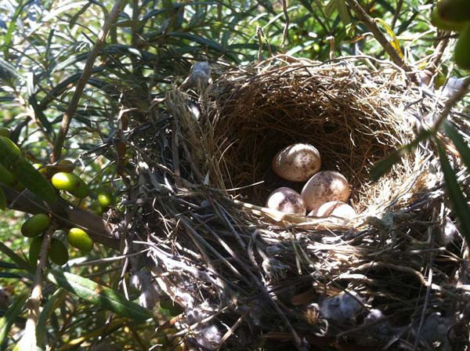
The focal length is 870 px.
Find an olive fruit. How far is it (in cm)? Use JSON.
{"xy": [70, 184], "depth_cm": 31.7}
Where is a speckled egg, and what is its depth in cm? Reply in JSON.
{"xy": [297, 162], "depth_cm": 44.4}
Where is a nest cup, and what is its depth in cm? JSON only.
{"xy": [309, 118], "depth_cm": 45.3}
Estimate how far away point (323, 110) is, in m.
0.44
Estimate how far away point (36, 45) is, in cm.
46.2
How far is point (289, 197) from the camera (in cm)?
42.0
